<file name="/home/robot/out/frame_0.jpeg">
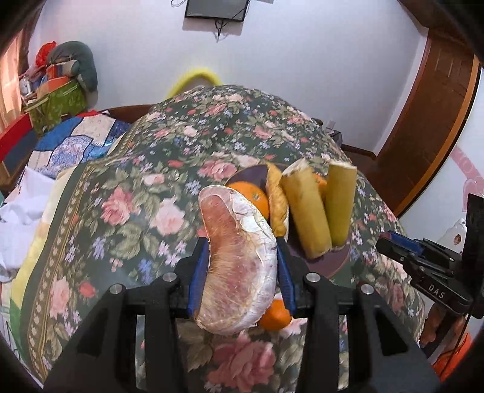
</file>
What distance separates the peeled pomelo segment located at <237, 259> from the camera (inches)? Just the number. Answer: 4.0
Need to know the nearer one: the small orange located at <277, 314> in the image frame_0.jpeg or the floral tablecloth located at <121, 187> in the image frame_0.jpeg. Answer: small orange
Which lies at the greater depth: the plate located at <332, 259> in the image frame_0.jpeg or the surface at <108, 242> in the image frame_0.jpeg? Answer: plate located at <332, 259> in the image frame_0.jpeg
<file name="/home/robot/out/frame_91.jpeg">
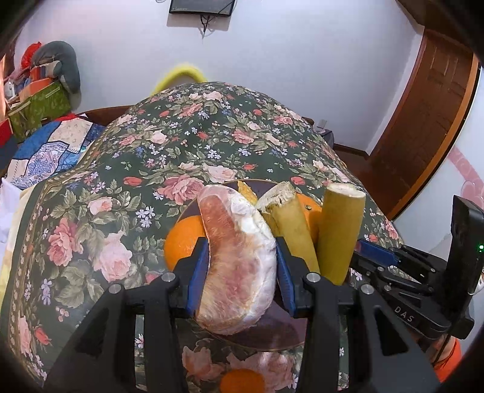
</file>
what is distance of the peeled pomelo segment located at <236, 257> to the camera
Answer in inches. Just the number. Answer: 4.0
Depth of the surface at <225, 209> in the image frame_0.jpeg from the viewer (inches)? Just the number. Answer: 4.8
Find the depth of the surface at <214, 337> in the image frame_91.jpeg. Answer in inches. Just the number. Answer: 4.7
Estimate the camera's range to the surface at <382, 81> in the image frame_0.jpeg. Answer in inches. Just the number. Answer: 47.3
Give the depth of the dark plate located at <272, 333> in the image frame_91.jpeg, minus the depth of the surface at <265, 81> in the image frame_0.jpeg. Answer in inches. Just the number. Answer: -43.9
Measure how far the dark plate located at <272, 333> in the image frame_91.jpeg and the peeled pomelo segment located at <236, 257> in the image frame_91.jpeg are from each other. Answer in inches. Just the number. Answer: 3.6
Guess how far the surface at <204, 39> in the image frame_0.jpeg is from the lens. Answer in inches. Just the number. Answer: 36.8
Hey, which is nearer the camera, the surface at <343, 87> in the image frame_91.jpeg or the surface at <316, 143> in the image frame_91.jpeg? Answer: surface at <316, 143> in the image frame_91.jpeg
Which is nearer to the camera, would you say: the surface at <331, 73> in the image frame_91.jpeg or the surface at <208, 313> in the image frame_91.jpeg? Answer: surface at <208, 313> in the image frame_91.jpeg
